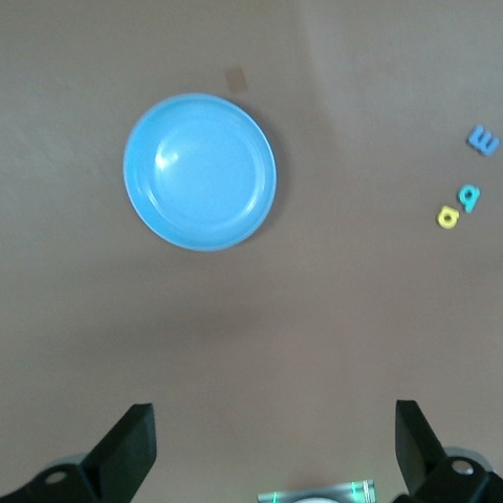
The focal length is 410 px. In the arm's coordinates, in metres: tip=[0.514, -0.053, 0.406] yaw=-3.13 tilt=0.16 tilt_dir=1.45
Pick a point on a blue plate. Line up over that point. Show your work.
Blue plate: pixel (199, 171)
Going straight down, the gripper lands at: (301, 228)
Error right in the picture ≈ -0.133 m
Error up in the picture ≈ 0.082 m
Picture right, in the arm's axes = (cos(yaw), sin(yaw)) = (cos(-3.13), sin(-3.13)) = (-1.000, -0.012)
Picture up, in the arm's axes = (-sin(yaw), cos(yaw)) = (0.012, -1.000)
Move = error right · picture right + error up · picture up = -0.133 · (-1.000, -0.012) + 0.082 · (0.012, -1.000) = (0.134, -0.080) m
Target = tip + move = (0.514, -0.053) + (0.134, -0.080) = (0.648, -0.133) m
Length of the move = √(0.134² + (-0.080)²) = 0.156 m
Already lined up (within 0.02 m)? 0.156 ≥ 0.02, so no
